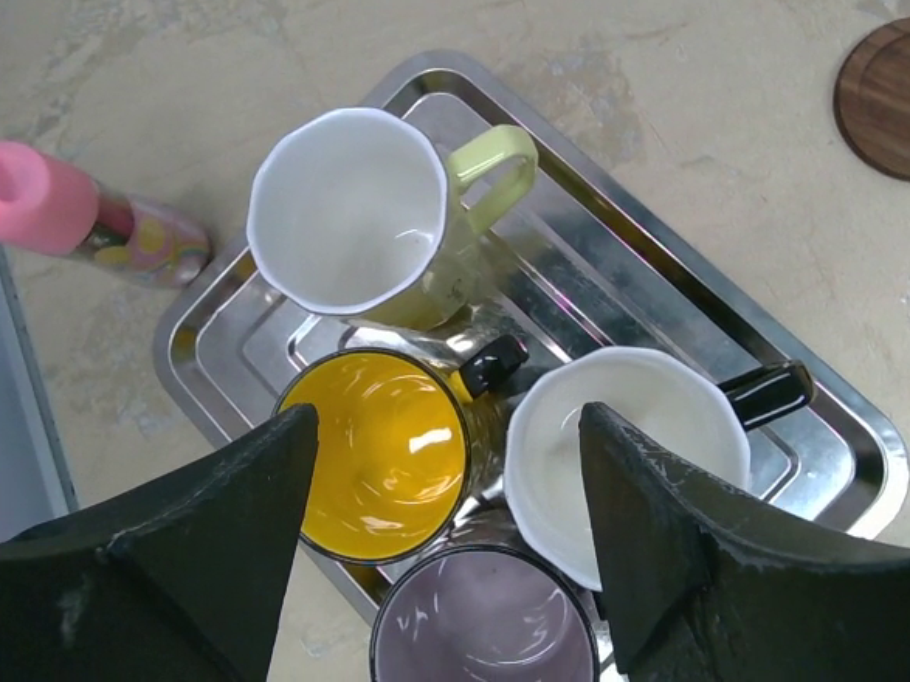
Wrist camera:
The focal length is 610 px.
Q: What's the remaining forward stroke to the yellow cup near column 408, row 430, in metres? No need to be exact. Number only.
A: 0.09
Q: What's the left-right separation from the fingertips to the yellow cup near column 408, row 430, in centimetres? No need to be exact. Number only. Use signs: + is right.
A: -3
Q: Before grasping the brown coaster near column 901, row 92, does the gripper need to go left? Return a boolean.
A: False
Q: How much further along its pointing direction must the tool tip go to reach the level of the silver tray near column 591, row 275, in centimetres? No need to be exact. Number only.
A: 16
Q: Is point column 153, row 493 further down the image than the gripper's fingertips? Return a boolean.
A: True
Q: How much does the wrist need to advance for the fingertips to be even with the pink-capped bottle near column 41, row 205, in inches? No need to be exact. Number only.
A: 5
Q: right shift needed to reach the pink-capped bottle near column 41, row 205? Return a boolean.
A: False
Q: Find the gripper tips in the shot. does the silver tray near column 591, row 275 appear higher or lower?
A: Higher
